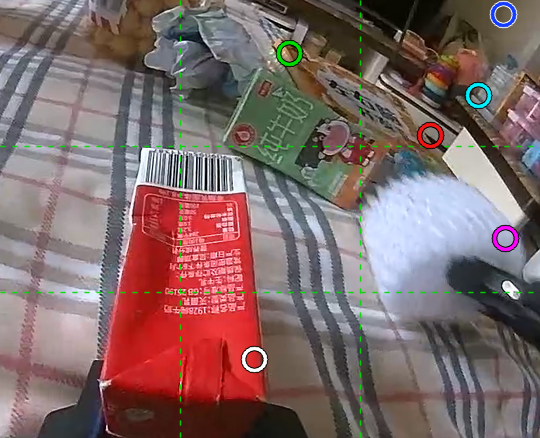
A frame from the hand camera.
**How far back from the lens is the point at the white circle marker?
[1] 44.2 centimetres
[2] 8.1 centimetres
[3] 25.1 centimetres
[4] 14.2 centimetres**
2

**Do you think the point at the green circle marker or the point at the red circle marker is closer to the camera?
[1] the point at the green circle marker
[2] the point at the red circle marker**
1

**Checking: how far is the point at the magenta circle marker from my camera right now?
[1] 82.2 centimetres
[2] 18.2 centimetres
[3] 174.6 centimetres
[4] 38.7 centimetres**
2

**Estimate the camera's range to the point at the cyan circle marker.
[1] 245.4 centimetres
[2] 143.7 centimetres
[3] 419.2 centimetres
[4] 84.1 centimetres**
2

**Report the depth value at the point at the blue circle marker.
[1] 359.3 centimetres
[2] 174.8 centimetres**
2

